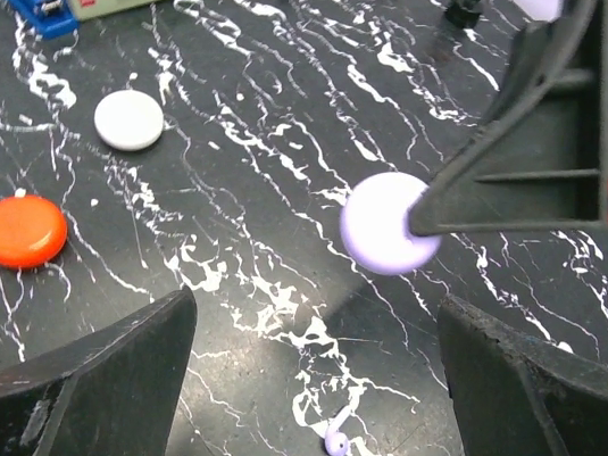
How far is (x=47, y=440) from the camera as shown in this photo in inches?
2.79

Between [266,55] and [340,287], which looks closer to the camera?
[340,287]

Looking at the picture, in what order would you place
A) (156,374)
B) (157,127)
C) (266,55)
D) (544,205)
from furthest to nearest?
(266,55)
(157,127)
(544,205)
(156,374)

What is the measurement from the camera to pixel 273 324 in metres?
0.312

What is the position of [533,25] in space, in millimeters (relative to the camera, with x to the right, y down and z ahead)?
(115, -101, 221)

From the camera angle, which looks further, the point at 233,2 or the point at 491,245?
the point at 233,2

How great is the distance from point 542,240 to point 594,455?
0.385 metres

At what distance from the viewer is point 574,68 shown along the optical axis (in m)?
0.180

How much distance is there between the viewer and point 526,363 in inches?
3.33

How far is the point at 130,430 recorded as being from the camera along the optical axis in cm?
10.1

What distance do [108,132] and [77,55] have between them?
0.098 m

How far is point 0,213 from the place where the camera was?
0.941 ft

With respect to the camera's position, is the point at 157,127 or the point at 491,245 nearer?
the point at 157,127

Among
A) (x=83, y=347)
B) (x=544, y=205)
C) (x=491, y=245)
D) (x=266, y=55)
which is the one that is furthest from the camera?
(x=266, y=55)

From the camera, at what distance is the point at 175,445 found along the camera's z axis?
265 millimetres

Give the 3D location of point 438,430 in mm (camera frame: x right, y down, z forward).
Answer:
(94, 142, 301)

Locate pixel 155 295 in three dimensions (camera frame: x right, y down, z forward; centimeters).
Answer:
(-10.1, 4.6, 30.5)

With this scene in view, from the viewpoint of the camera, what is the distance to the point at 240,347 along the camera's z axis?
0.985ft

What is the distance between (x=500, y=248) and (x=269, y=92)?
24.9 centimetres

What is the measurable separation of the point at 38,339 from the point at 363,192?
0.221 metres

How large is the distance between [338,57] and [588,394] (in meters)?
0.434

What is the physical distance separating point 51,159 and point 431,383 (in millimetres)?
324

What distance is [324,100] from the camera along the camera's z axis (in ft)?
1.381
